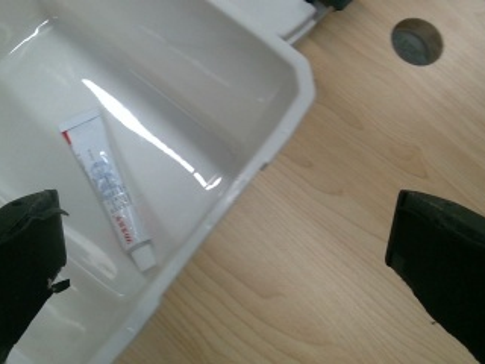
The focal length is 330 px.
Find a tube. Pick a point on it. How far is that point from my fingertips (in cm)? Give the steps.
Where the fingertips would meet: at (224, 201), depth ≈ 11.2 cm
Tube: at (84, 131), depth ≈ 27.1 cm
Forward = object depth - fingertip depth = 27.1 - 11.2 = 15.9 cm
Right of the fingertips ≈ -10.3 cm
Down from the fingertips ≈ -4.8 cm
Straight-line distance = √(forward² + right² + down²) = √(15.9² + (-10.3)² + (-4.8)²) = 19.5 cm
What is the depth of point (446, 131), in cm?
28.8
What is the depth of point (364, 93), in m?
0.29
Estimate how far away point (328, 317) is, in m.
0.25
